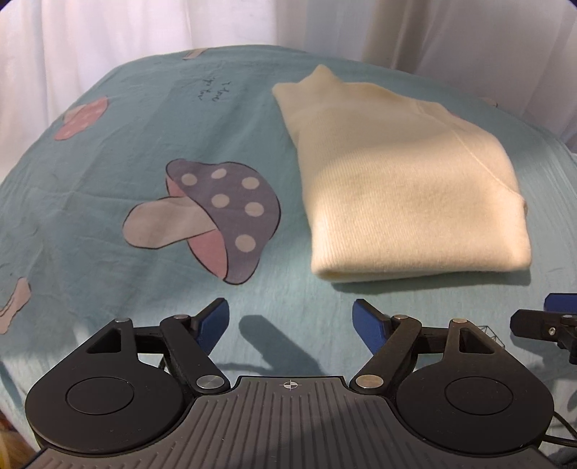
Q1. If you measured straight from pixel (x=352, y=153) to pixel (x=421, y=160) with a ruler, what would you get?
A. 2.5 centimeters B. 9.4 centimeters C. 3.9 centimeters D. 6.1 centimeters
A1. D

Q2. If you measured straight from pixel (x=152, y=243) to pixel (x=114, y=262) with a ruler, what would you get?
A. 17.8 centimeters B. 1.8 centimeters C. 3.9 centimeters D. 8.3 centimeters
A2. C

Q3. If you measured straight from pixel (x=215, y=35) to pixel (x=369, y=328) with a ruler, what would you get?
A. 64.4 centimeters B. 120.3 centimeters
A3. A

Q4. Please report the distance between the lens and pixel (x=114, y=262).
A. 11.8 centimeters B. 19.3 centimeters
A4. B

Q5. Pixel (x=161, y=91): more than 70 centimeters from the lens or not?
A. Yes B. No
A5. B

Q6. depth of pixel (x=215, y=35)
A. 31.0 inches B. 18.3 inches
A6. B

